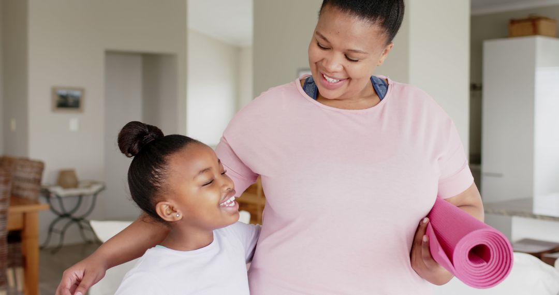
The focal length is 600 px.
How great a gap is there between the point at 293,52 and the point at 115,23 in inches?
102

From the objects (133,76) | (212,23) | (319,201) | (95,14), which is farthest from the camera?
(212,23)

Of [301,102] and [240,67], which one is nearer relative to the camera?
[301,102]

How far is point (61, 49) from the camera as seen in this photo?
588cm

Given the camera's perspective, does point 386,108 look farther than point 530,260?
No

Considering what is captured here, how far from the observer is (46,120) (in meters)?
5.82

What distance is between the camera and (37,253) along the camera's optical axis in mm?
3732

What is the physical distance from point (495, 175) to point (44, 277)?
169 inches

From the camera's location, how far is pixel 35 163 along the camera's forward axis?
3.91 m

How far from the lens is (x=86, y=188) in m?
5.75

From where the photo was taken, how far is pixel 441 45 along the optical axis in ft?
12.7

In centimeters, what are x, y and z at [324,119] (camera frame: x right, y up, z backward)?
(9, 5, -118)

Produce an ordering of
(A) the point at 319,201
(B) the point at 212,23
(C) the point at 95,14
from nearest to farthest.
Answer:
(A) the point at 319,201
(C) the point at 95,14
(B) the point at 212,23

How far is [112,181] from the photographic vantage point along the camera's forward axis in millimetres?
7105

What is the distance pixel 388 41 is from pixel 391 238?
38 cm

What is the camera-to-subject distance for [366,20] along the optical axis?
111cm

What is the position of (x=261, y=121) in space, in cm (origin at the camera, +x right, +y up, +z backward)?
(-4, 5, -122)

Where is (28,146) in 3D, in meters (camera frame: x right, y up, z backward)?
(-2.39, 0.01, -5.73)

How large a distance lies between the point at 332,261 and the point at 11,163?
12.7 feet

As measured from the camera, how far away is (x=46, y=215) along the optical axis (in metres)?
5.89

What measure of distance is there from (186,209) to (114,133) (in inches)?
241

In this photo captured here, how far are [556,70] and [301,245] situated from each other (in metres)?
5.35

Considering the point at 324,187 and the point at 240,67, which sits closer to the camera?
the point at 324,187
